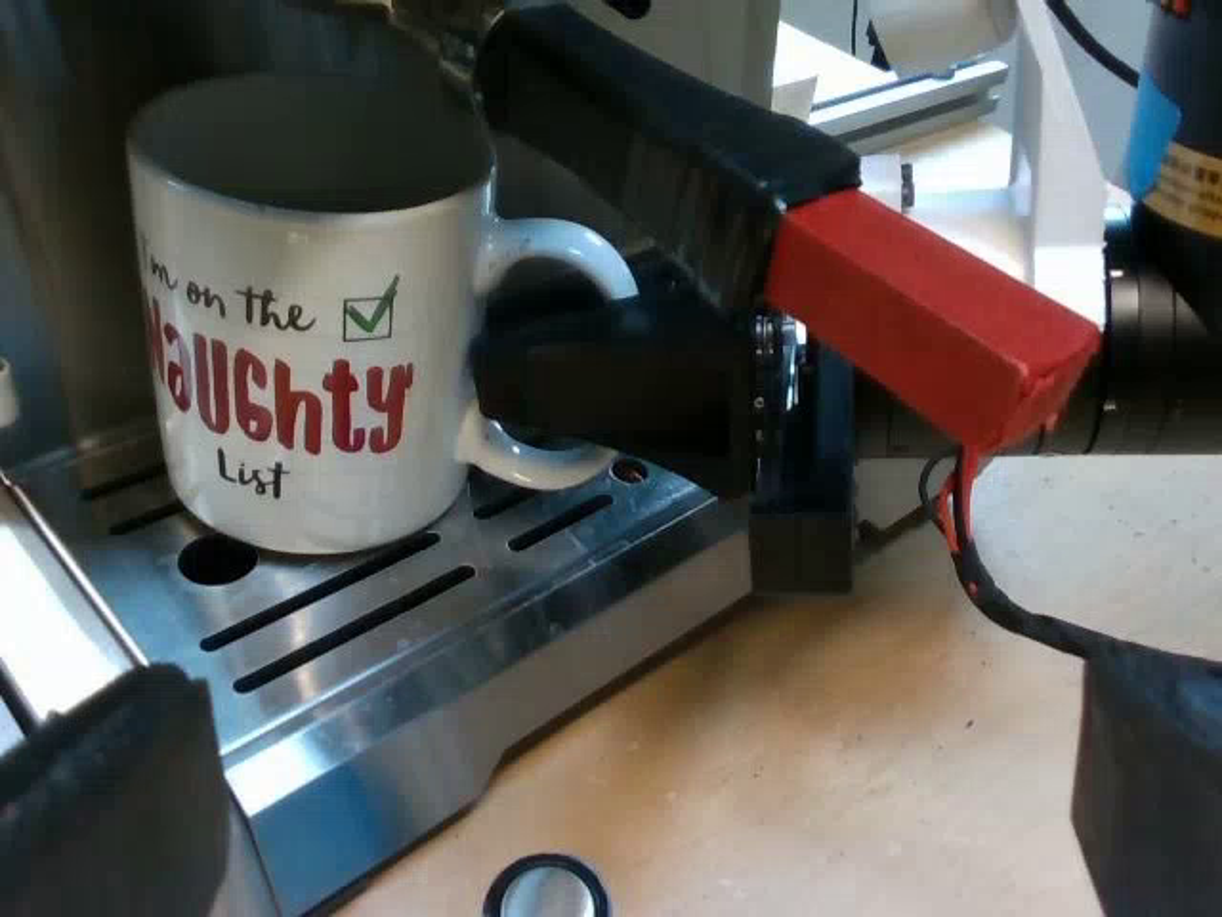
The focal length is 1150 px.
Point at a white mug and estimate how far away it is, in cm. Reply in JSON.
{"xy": [325, 247], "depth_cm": 23.6}
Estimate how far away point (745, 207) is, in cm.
17.0
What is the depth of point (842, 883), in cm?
30.7
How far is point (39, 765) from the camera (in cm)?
9.5
